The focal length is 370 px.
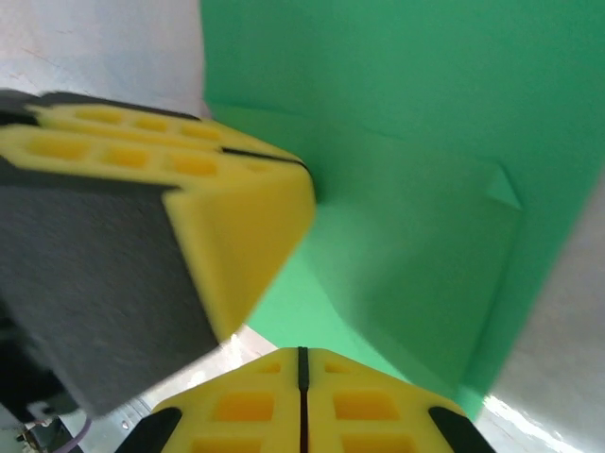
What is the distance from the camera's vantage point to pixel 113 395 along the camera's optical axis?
76 mm

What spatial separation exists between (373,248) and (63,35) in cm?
15.6

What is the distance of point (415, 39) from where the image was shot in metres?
0.068

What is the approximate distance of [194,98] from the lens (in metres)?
0.115

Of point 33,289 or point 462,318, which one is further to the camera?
point 462,318

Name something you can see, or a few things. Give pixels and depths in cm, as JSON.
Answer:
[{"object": "paper", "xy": [425, 113], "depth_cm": 7.1}]

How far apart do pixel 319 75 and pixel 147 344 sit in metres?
0.068

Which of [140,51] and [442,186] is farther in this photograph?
[140,51]

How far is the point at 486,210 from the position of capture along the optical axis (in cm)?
7.1

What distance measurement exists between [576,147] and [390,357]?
0.223 feet

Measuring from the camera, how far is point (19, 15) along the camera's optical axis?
0.569 ft

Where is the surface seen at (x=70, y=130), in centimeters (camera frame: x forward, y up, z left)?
(8.0, 2.1, 5.0)

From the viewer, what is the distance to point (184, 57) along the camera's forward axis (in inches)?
4.34

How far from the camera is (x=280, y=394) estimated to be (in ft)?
0.220

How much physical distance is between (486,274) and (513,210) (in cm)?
1.5

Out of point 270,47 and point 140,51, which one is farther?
point 140,51

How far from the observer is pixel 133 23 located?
120mm

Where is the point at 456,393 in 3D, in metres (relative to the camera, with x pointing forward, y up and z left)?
(0.092, -0.041, -0.040)
